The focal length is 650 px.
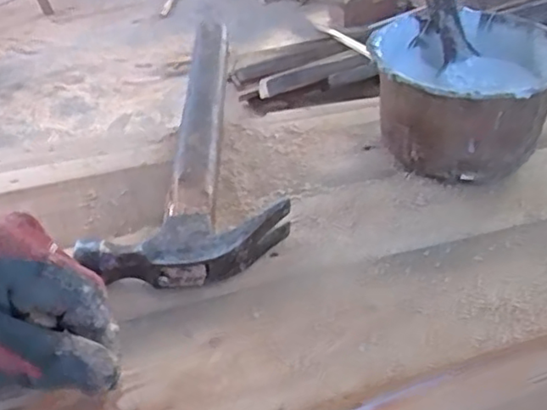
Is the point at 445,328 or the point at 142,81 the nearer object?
the point at 445,328

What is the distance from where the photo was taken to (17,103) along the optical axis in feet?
8.632

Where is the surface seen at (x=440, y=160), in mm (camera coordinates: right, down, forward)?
(119, -31, 457)

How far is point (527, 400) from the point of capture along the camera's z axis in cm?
39.3

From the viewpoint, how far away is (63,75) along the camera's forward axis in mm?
2726

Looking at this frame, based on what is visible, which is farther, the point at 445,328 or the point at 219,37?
the point at 219,37

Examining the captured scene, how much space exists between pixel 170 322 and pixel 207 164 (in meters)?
0.129

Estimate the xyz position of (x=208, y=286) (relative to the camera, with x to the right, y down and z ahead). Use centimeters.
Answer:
(-3.9, 4.8, 38.6)

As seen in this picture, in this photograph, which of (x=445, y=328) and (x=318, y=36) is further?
(x=318, y=36)

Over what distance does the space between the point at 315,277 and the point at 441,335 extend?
0.271 feet

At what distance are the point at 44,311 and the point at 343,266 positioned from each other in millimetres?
181

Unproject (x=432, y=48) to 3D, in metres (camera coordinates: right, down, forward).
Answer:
(0.128, -0.126, 0.518)

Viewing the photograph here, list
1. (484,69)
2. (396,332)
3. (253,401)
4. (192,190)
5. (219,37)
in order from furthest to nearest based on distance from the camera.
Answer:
(219,37)
(484,69)
(192,190)
(396,332)
(253,401)

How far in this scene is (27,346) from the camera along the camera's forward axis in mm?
292

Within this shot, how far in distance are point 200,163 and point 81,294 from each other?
16.9 cm

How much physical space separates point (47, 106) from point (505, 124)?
248.4 cm

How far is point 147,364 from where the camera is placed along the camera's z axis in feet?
1.128

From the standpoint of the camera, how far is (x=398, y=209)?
0.449 meters

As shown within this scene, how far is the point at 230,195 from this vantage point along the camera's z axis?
46.0cm

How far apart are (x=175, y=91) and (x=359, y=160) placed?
2.170 meters

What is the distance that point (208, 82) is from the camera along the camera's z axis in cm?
54.7

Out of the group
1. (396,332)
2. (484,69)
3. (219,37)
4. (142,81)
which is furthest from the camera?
(142,81)

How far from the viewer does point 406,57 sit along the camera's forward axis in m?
0.522
